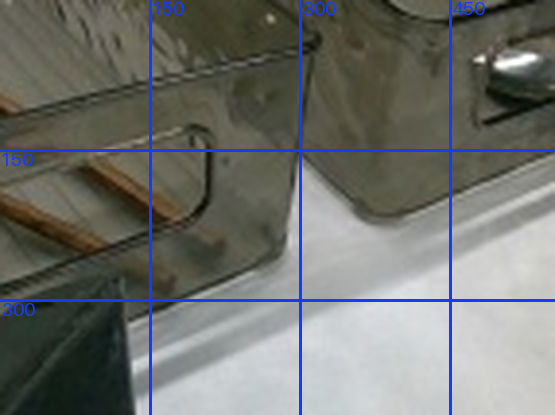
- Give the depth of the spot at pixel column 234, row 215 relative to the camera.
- 0.238m
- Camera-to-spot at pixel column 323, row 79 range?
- 0.276m
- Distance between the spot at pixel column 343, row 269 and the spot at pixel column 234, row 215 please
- 0.046m
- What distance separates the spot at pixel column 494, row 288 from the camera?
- 0.264m
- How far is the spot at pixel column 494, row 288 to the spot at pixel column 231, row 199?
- 0.092m
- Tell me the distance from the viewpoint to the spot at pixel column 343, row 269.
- 0.265m
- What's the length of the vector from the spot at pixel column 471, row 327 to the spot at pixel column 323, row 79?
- 0.093m
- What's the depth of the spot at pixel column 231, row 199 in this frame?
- 0.233m
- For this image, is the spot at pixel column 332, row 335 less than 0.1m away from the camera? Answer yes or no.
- No
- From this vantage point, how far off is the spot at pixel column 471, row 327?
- 0.249m
